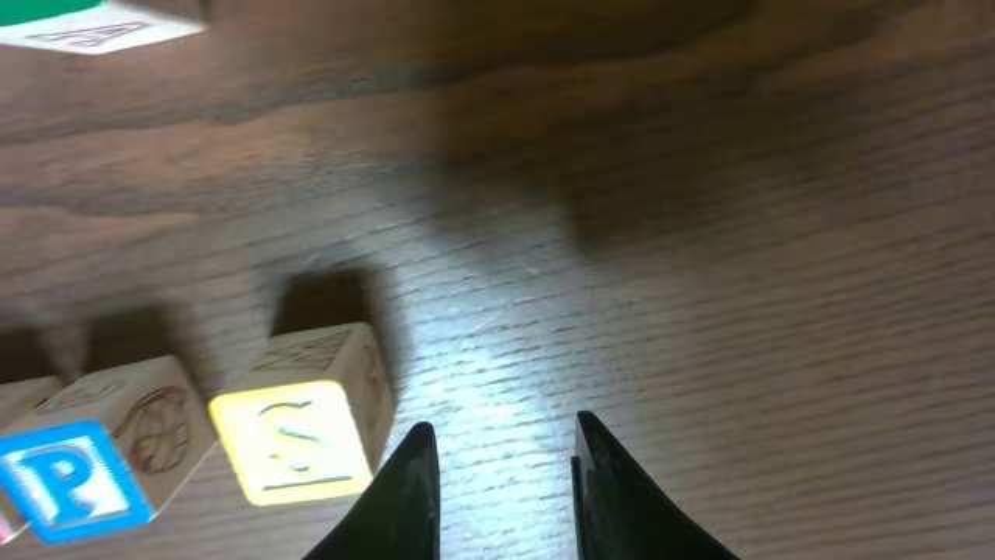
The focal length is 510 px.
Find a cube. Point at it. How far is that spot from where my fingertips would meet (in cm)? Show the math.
Where the fingertips would meet: at (491, 463), depth ~ 9.5 cm
Cube: at (302, 417), depth ~ 11.0 cm
Ahead = object depth - fingertip depth = 11.0 - 9.5 = 1.5 cm
Right of the fingertips ~ -4.1 cm
Down from the fingertips ~ -0.4 cm
Total distance = sqrt(ahead**2 + right**2 + down**2) = sqrt(1.5**2 + (-4.1)**2 + (-0.4)**2) = 4.4 cm
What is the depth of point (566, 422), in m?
0.144
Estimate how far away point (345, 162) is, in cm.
12.1
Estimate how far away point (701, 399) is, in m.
0.141
